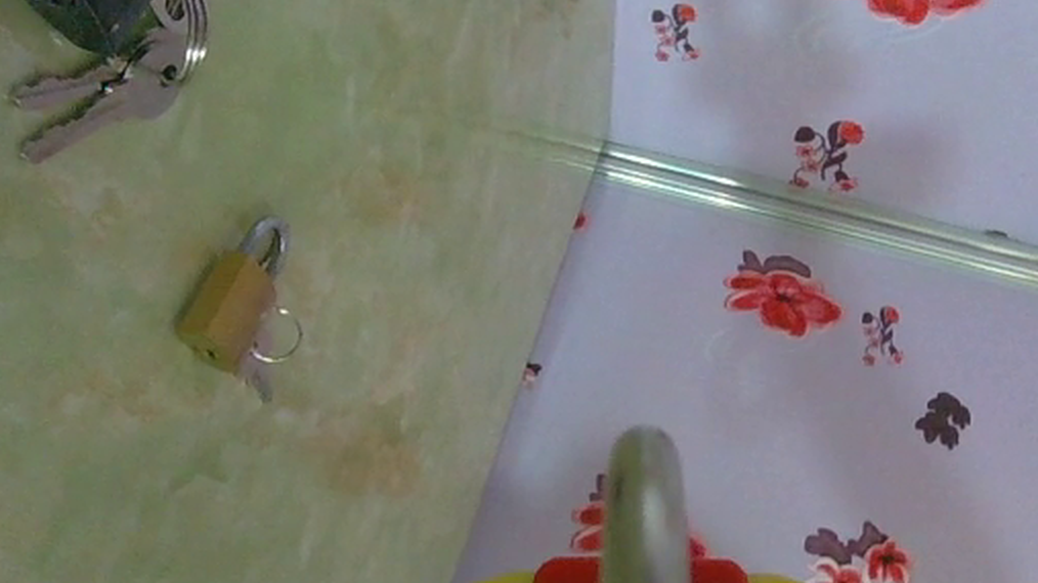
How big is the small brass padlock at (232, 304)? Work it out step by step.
Actual size ≈ 4.5 cm
Endpoints: (202, 356), (283, 221)
Size in pixels = √((283 − 202)² + (356 − 221)²) = 157 px
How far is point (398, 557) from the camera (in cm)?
45.3
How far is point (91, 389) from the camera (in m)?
0.174
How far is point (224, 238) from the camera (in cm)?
20.8
